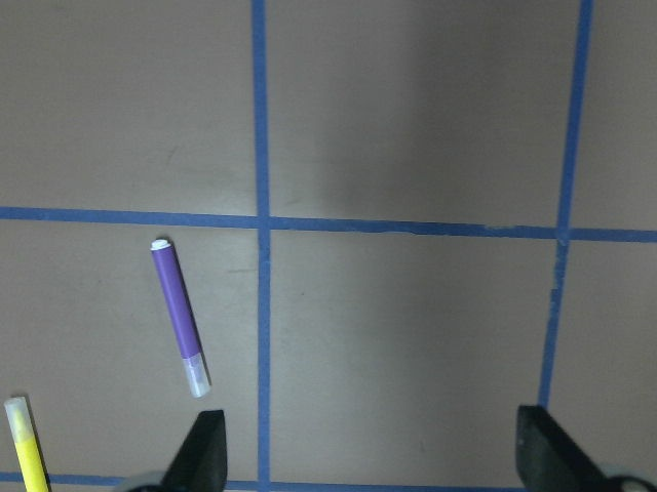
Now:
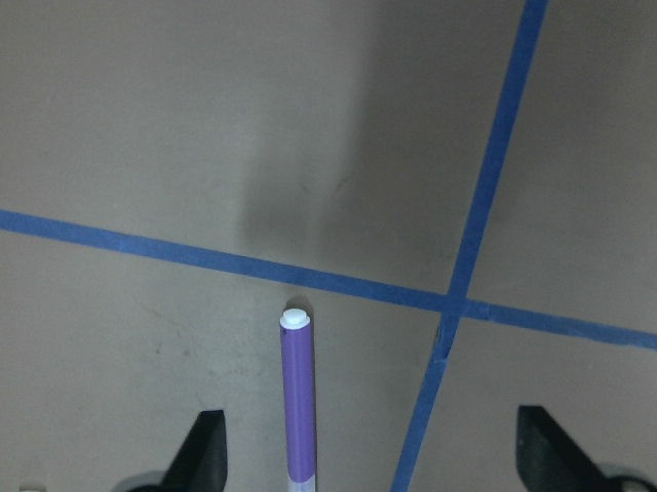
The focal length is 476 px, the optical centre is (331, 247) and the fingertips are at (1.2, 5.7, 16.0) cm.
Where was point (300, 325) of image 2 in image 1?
[161, 247]
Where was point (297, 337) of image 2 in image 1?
[161, 255]
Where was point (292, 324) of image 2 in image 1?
[156, 247]
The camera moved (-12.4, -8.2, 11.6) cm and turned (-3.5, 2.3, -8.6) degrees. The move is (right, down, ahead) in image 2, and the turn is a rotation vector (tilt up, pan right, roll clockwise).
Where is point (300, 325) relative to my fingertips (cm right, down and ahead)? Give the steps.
Match in image 1: (161, 247)
Lens distortion: small
Without the rotation = (161, 247) rotated by (3.5, -2.3, 8.6) degrees = (143, 190)
Disparity in x = 143 - 300 = -157 px
Pixels from centre = 143 - 331 = -188 px
Depth = (focal length · move right - pixels from centre · move ahead) / disparity = (476 · (-12.4) - (-188) · 11.6) / (-157) = (-5902.4 - (-2180.8)) / (-157) = -3721.6 / (-157) = 23.7 cm
Right of the camera = (x - centre x) · depth / focal length = (300 - 331) · 23.7 / 476 = -1.5 cm
Down from the camera = (y - centre y) · depth / focal length = (325 - 247) · 23.7 / 476 = 3.9 cm
Offset = (right, down, depth) - fingertips = (-1.5, 3.9, 23.7) - (1.2, 5.7, 16.0) = (-2.7, -1.8, 7.7) cm
If I closed now, would that point be between the fingertips? no
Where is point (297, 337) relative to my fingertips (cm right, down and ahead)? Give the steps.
Match in image 1: (161, 255)
Lens distortion: small
Without the rotation = (161, 255) rotated by (3.5, -2.3, 8.6) degrees = (142, 198)
Disparity in x = 142 - 297 = -155 px
Pixels from centre = 142 - 331 = -189 px
Depth = (focal length · move right - pixels from centre · move ahead) / disparity = (476 · (-12.4) - (-189) · 11.6) / (-155) = (-5902.4 - (-2192.4)) / (-155) = -3710 / (-155) = 23.9 cm
Right of the camera = (x - centre x) · depth / focal length = (297 - 331) · 23.9 / 476 = -1.7 cm
Down from the camera = (y - centre y) · depth / focal length = (337 - 247) · 23.9 / 476 = 4.5 cm
Offset = (right, down, depth) - fingertips = (-1.7, 4.5, 23.9) - (1.2, 5.7, 16.0) = (-2.9, -1.2, 7.9) cm
If I closed now, would that point be between the fingertips? no
